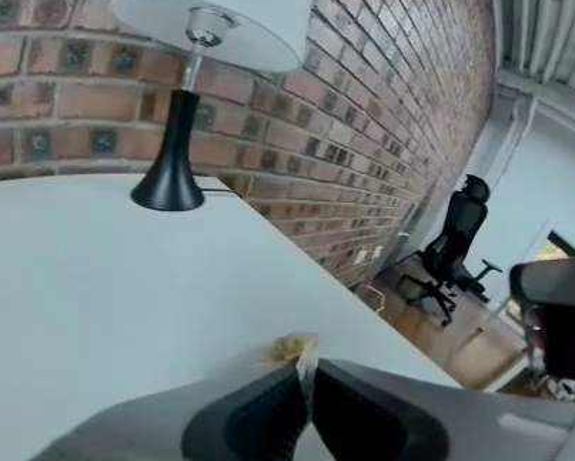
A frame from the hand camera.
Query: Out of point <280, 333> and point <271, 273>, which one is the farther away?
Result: point <271, 273>
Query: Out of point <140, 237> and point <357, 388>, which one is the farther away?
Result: point <140, 237>
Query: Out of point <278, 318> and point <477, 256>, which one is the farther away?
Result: point <477, 256>
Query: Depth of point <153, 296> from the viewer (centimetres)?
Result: 13.6 centimeters
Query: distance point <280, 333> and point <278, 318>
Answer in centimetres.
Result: 1.4 centimeters
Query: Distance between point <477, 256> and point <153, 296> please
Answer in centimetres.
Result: 340.0 centimeters
